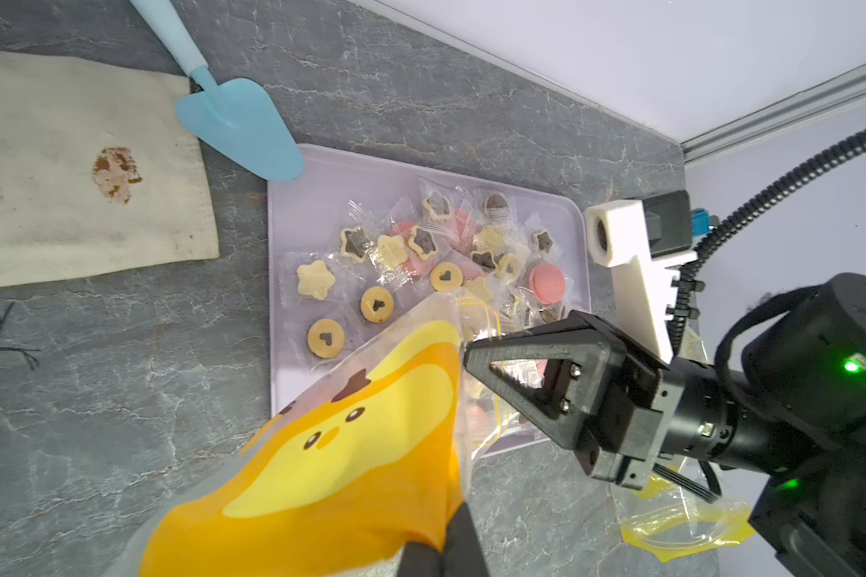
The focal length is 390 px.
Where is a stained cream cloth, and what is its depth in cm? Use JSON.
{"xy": [25, 166], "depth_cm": 23.8}
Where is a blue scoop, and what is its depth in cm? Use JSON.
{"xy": [238, 126], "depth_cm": 30.4}
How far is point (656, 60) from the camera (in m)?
0.51
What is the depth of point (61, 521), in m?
0.24
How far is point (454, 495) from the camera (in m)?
0.09
